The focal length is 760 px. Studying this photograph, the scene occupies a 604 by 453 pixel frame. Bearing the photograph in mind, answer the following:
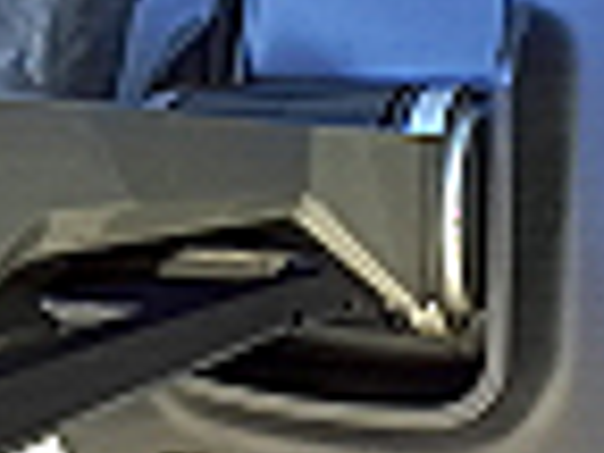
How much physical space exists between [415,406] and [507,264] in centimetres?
9.2

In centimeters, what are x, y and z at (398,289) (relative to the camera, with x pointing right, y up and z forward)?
(4.2, -2.7, 32.5)

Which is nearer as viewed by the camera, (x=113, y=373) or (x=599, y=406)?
(x=113, y=373)

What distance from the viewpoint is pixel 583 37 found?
0.387 meters

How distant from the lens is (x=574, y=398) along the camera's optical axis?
0.383 m

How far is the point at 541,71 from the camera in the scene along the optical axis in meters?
0.394

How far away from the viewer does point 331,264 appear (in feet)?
0.954

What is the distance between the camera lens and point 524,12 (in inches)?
15.80

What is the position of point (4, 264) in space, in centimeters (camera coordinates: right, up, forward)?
(-5.6, -0.7, 15.8)

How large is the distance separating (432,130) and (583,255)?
0.360 ft

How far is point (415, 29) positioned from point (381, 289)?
0.669 ft

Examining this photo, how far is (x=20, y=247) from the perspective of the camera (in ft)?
0.528

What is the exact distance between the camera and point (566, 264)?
0.384m

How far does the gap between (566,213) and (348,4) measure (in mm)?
190

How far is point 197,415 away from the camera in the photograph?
1.659ft

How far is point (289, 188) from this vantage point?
247mm

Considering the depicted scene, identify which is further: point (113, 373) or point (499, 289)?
point (499, 289)

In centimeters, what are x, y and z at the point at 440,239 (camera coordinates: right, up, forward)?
(6.6, -0.6, 35.3)

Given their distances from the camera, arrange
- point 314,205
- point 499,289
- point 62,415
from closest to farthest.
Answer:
point 62,415 < point 314,205 < point 499,289

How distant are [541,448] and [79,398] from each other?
280 mm

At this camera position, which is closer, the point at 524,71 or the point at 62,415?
the point at 62,415

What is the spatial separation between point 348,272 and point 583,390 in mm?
165

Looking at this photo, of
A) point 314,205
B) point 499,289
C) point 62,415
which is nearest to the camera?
point 62,415
